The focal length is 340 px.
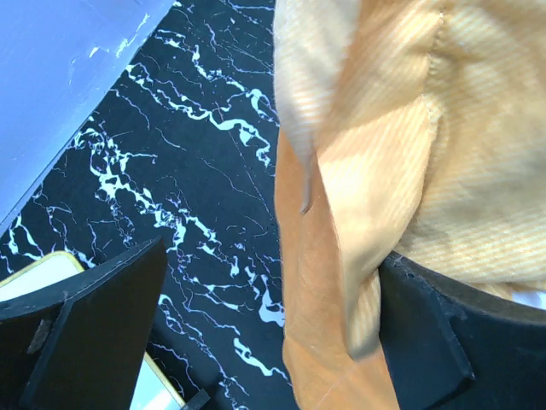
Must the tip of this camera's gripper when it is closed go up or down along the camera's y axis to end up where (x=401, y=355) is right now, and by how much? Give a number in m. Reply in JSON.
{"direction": "down", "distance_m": 0.029}

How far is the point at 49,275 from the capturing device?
0.37 meters

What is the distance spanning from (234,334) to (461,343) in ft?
1.02

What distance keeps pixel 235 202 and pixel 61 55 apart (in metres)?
0.27

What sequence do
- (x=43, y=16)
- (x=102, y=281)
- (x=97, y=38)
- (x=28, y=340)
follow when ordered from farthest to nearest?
1. (x=97, y=38)
2. (x=43, y=16)
3. (x=102, y=281)
4. (x=28, y=340)

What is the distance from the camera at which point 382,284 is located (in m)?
0.12

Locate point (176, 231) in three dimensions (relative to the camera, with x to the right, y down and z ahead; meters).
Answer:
(-0.105, 0.028, 0.387)

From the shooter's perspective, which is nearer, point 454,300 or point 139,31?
point 454,300

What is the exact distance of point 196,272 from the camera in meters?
0.38

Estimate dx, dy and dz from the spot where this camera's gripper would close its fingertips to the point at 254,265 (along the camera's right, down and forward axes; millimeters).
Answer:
(-11, 43, 212)

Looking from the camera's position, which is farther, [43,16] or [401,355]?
[43,16]

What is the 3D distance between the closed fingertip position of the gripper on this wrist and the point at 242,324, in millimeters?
232

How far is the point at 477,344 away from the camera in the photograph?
68mm

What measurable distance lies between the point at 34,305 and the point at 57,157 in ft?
1.43

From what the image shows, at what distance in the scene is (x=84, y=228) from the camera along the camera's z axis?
41.6 cm

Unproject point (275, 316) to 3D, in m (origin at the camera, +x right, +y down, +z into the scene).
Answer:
(0.010, 0.114, 0.349)

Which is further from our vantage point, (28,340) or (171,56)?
(171,56)

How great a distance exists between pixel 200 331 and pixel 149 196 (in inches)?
6.60

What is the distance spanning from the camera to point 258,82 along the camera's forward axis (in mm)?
390

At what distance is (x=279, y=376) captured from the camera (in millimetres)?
339

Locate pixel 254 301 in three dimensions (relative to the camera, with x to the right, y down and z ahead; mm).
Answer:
(-13, 100, 356)

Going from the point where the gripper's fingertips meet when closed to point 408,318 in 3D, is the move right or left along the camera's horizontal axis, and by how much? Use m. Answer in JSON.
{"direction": "right", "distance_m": 0.045}

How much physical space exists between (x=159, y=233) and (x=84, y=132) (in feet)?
0.58

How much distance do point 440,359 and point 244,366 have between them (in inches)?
11.94

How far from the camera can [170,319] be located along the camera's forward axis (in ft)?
1.23

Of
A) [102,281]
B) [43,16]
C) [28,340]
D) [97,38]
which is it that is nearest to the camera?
[28,340]

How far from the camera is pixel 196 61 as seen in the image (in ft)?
1.36
